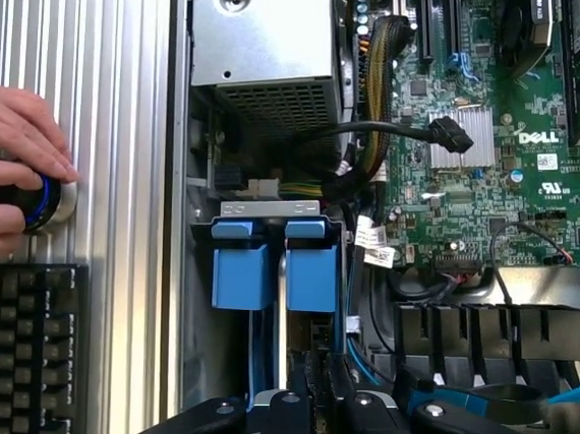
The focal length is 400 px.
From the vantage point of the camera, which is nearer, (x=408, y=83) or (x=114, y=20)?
(x=408, y=83)

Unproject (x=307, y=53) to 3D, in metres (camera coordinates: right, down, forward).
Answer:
(0.008, -0.070, 0.170)

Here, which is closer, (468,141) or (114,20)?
(468,141)

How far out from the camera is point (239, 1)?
179 millimetres

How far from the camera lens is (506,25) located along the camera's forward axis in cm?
27.1

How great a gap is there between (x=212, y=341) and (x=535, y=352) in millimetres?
171

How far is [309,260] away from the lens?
0.173m

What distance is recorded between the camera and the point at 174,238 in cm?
16.8

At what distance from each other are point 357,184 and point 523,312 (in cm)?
11.4

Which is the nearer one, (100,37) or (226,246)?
(226,246)

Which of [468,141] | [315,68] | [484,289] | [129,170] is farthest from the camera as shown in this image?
[129,170]

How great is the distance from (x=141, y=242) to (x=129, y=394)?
13.3 centimetres

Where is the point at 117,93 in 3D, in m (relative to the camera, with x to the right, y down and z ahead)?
(-0.163, -0.117, 0.374)

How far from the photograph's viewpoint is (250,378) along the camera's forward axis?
0.642 ft

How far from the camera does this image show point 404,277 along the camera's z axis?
302mm

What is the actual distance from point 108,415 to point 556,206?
15.69 inches

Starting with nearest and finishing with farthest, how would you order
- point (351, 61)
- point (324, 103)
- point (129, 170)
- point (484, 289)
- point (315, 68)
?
point (315, 68) < point (324, 103) < point (484, 289) < point (351, 61) < point (129, 170)

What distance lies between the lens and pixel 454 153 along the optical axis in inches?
11.55

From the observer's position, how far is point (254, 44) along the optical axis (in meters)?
0.174

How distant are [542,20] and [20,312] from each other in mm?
430

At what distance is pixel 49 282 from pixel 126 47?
0.743ft

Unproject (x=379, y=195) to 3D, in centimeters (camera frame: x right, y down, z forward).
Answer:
(5.7, -1.4, 25.8)

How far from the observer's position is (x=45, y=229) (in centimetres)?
36.4
